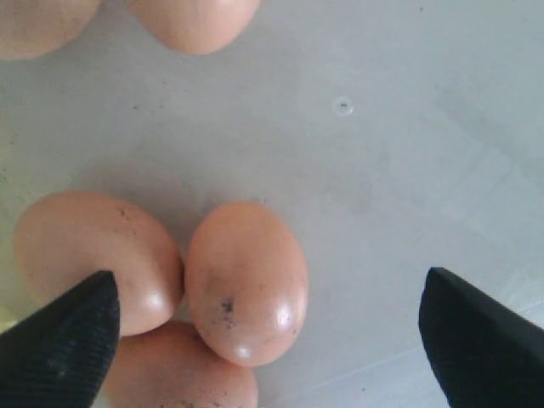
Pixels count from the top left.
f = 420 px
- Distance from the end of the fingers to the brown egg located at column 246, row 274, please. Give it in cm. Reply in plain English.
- I estimate 1.0 centimetres.
